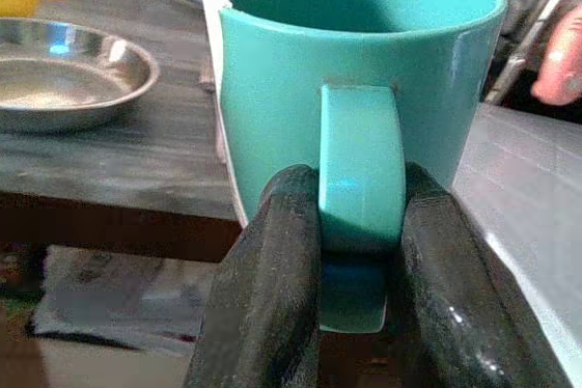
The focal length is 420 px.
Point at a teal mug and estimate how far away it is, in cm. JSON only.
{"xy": [352, 60], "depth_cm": 8.5}
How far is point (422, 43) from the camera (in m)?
0.083
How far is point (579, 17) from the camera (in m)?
0.537
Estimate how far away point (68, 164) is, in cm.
26.3
